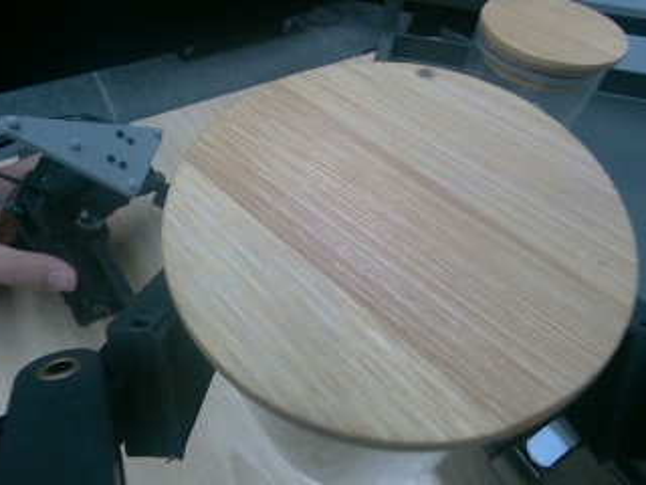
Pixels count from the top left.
> So how far away from us is the spot at pixel (283, 61) in this picture?
roughly 1.64 m
> Farther one, the spot at pixel (57, 310) or the spot at pixel (116, 89)?
the spot at pixel (116, 89)
> In terms of distance to the camera, which is greater: the spot at pixel (47, 138) or the spot at pixel (227, 25)?
the spot at pixel (227, 25)
